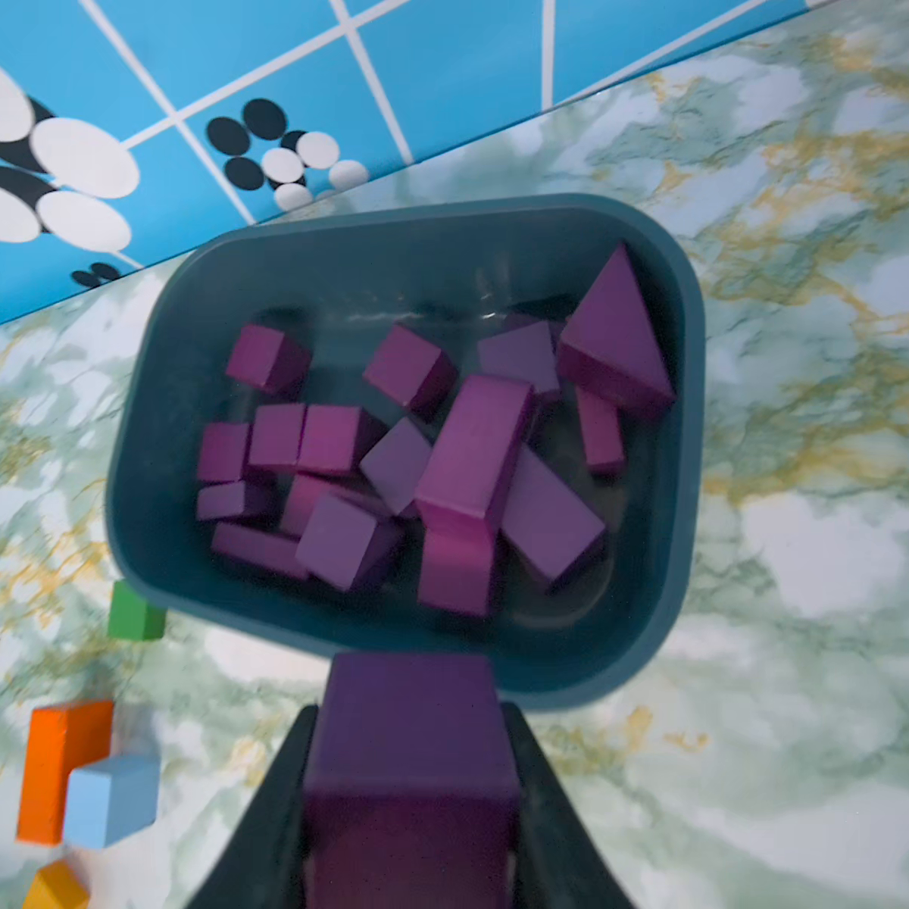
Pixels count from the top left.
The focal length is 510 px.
Guess how far the purple brick @ column 612, row 361 is from the lens.
[A] 81 mm
[B] 170 mm
[B]
Guess how far the purple bar @ column 476, row 452 is from the lens.
[A] 191 mm
[B] 350 mm
[A]
Would you say the purple bar @ column 476, row 452 is wider than 70 mm?
[A] Yes
[B] No
[B]
What would the purple bar @ column 476, row 452 measure tip to tip?
[A] 292 mm
[B] 61 mm
[C] 133 mm
[B]
